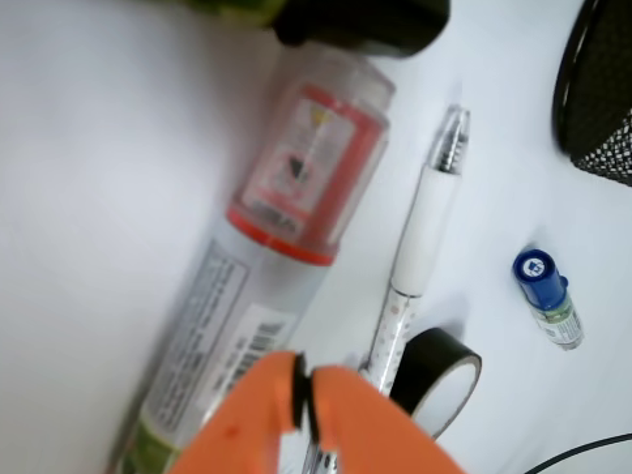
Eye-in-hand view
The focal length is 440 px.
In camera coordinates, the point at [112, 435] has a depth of 9.5 centimeters.
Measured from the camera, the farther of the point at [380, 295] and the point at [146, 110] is the point at [380, 295].
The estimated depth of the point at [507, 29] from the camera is 11.9 centimeters.
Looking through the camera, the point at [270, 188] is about 7.6 centimeters away.
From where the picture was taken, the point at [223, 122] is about 8.0 centimeters away.
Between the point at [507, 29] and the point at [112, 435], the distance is 13.7 centimeters.
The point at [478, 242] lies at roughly 16.4 centimeters from the camera.
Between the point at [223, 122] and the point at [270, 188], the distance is 1.5 centimeters.
